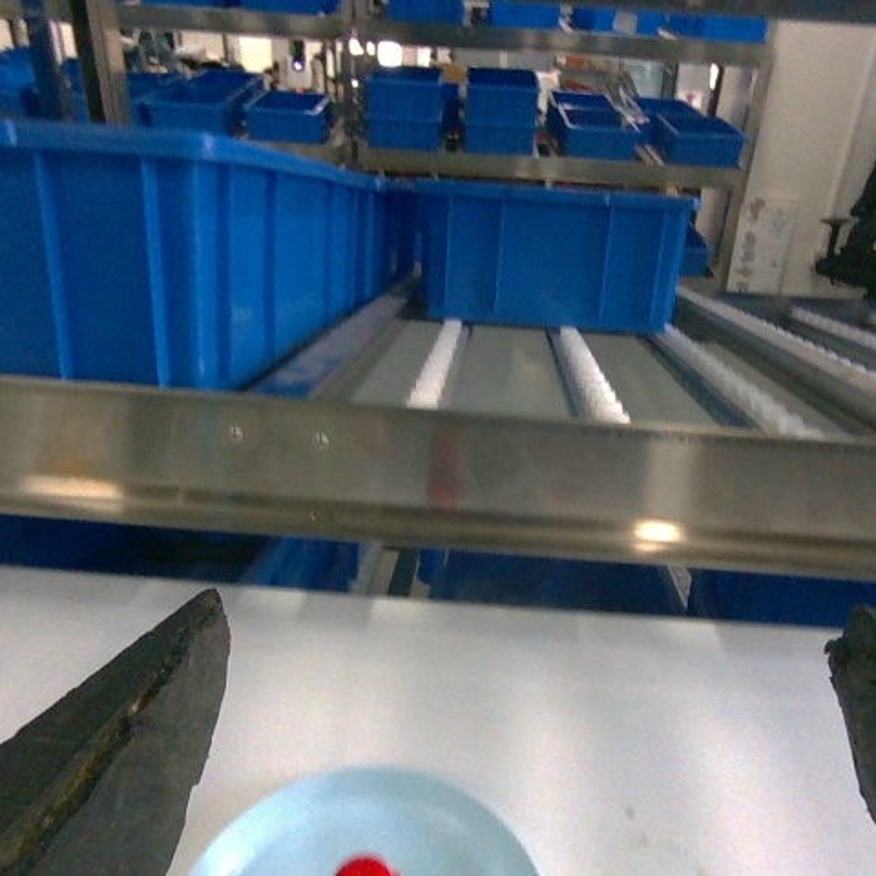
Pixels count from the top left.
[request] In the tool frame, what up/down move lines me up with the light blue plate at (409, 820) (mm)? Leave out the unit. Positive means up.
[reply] -305
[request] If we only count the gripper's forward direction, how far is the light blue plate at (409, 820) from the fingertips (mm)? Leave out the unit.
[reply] 167
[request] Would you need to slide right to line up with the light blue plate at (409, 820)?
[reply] no
